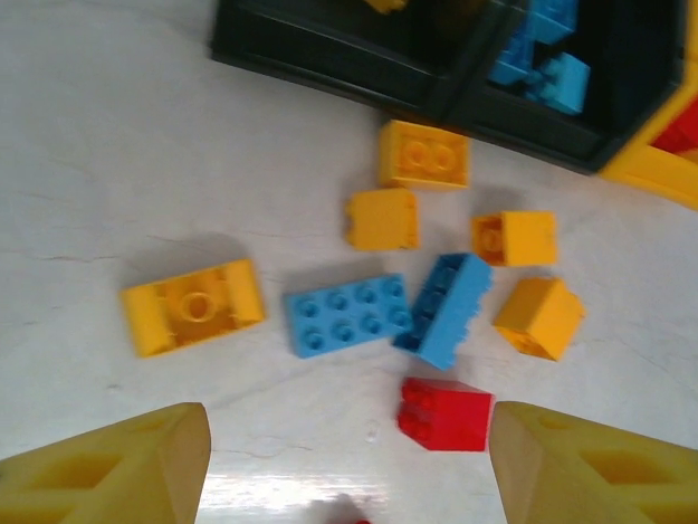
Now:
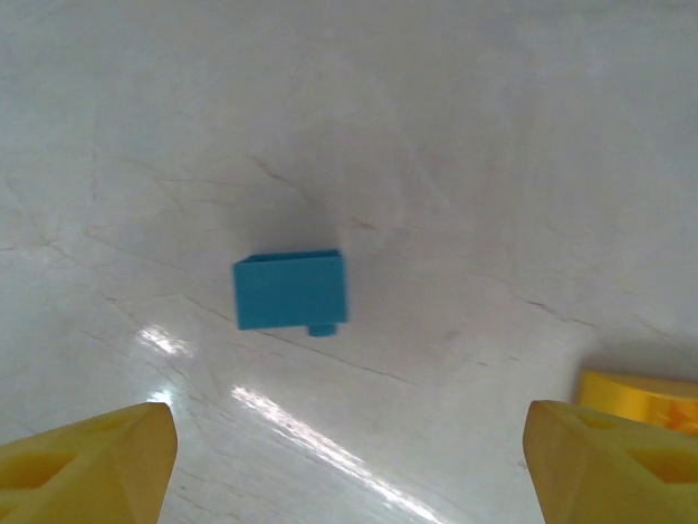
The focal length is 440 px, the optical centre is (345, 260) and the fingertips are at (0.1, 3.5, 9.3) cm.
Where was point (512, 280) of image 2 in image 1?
[20, 247]
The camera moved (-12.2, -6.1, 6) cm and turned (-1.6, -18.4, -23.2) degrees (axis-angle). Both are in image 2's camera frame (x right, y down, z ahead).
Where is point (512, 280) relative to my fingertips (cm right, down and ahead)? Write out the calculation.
Match in image 1: (20, 247)
Lens distortion: small
With the camera's turn undone = (20, 247) rotated by (1.6, 18.4, 23.2) degrees = (225, 155)
Shift in x = 225 - 512 = -287 px
Pixels from centre = 225 - 345 = -120 px
Depth = (focal length · move right - pixels from centre · move ahead) / shift = (440 · (-12.2) - (-120) · 6) / (-287) = (-5368 - (-720)) / (-287) = -4648 / (-287) = 16.2 cm
Right of the camera = (x - centre x) · depth / focal length = (512 - 345) · 16.2 / 440 = 6.1 cm
Down from the camera = (y - centre y) · depth / focal length = (280 - 260) · 16.2 / 440 = 0.7 cm
From the fingertips = (right, down, depth) - fingertips = (6.1, 0.7, 16.2) - (0.1, 3.5, 9.3) = (6.0, -2.8, 6.9) cm
Between the fingers? no
